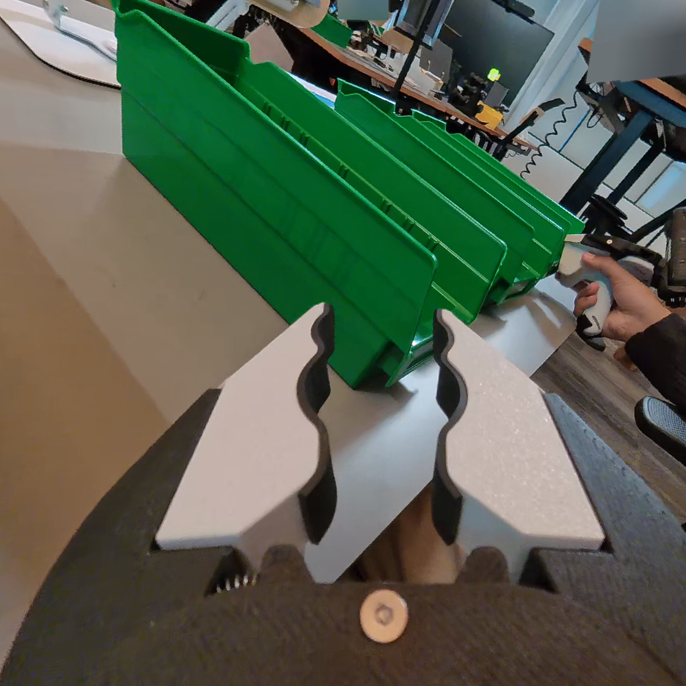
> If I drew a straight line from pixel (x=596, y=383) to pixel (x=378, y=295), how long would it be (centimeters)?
249.6 centimeters
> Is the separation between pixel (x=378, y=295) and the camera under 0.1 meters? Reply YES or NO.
NO
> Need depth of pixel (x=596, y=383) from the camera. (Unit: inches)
86.0 inches
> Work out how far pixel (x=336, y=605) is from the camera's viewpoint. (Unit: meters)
0.051 meters
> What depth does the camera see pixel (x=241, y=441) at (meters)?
0.082 meters
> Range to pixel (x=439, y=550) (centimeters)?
19.6 centimeters
